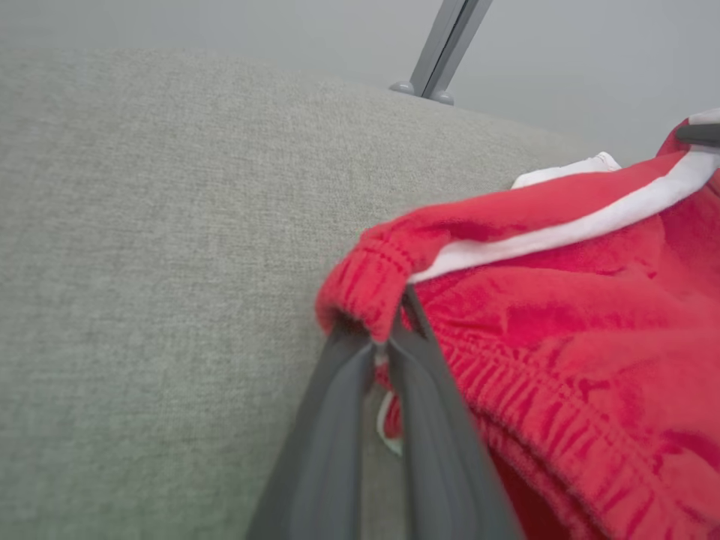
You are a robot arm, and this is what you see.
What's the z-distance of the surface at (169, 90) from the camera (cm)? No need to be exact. I'd say 18 cm.
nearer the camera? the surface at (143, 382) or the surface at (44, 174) The surface at (143, 382).
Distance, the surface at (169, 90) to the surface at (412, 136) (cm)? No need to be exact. ~13 cm
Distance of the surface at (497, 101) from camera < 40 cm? No
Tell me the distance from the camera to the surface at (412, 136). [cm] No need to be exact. 21 cm or so.
